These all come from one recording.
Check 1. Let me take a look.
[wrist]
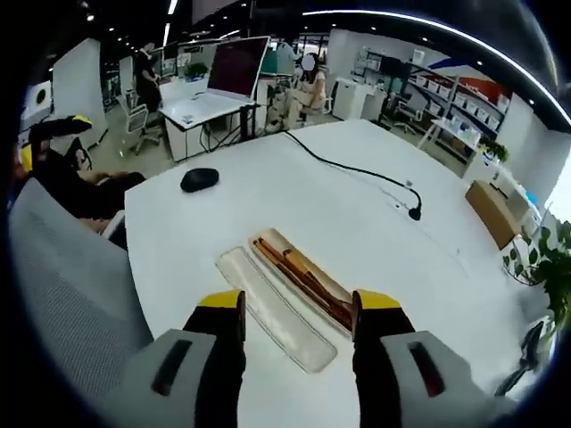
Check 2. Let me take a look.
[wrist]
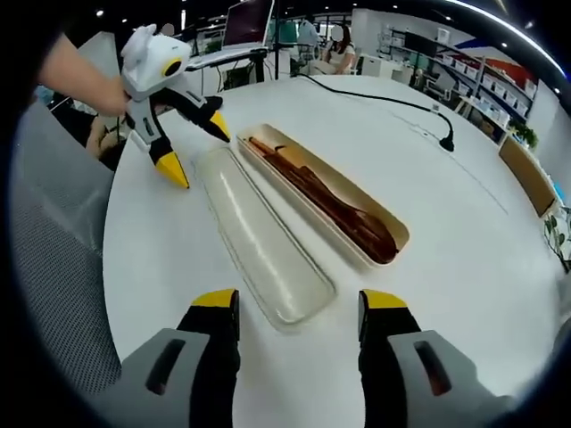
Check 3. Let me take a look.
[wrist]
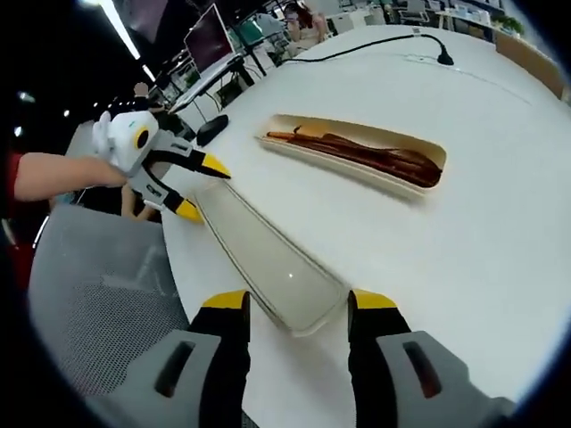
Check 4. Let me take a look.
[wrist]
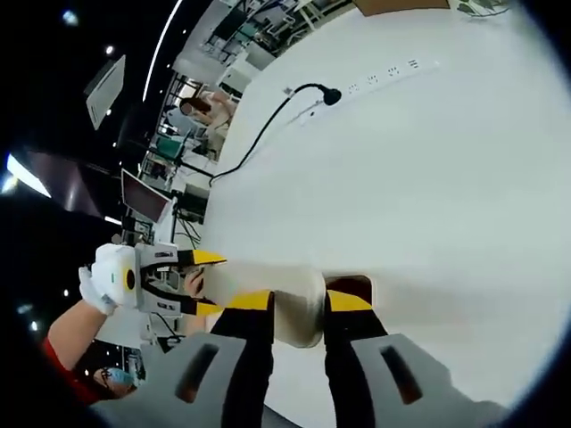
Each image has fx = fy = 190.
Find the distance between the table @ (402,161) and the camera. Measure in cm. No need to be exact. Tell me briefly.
It's about 19 cm away.
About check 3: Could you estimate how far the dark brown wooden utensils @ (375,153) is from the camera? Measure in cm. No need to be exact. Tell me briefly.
I'd estimate 16 cm.
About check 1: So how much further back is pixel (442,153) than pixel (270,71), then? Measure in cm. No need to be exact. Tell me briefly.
Roughly 157 cm farther from the camera.
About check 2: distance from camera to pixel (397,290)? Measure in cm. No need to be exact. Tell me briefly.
Somewhere near 13 cm.
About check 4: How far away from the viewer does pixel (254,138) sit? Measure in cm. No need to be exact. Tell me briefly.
50 cm, roughly.
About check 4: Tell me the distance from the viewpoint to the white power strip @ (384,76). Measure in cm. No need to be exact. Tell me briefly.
Roughly 24 cm from the viewpoint.
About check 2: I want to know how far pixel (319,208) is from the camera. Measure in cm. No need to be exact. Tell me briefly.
Roughly 17 cm from the viewpoint.
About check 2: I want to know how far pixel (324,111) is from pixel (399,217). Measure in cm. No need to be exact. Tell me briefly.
Roughly 26 cm in a straight line.
